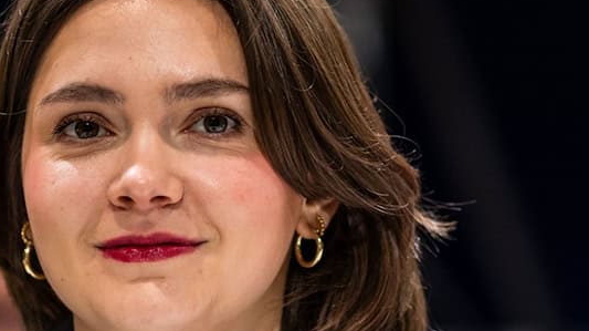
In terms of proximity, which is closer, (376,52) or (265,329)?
(265,329)

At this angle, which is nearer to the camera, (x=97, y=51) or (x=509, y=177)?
(x=97, y=51)

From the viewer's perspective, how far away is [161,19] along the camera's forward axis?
397 centimetres

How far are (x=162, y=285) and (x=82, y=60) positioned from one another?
1.12ft

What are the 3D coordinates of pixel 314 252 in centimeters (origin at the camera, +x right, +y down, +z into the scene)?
(3, 13, 436)

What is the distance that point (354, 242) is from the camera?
4371 mm

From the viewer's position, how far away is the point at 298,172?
3.98 metres

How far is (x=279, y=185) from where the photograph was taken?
157 inches

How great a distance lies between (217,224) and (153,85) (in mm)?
203

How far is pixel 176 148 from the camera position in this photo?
388cm

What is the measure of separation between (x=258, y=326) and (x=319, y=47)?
475 mm

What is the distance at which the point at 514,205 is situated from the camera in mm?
8201

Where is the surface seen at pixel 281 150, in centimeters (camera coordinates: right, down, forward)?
(-2, -2, 395)

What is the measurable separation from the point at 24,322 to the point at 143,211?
0.84m

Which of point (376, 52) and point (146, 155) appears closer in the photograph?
point (146, 155)

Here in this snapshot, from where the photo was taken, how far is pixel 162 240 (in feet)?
12.6

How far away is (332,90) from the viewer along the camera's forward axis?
13.2 feet

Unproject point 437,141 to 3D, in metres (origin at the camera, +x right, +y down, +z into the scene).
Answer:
(0.41, -0.07, 8.35)

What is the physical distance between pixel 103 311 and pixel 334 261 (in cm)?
60

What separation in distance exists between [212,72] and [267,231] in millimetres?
236

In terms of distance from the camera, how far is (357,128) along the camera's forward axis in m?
4.09
